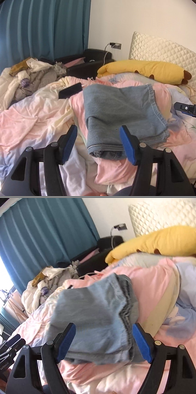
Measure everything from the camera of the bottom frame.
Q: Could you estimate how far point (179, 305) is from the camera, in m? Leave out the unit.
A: 0.221
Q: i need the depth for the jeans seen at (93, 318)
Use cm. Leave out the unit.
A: 27.1
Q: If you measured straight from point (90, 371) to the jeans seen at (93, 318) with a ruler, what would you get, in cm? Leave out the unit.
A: 17.2
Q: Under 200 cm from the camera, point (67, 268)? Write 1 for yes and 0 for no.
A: 1
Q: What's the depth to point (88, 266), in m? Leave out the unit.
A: 0.944
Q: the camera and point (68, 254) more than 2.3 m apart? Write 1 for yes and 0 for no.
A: 0
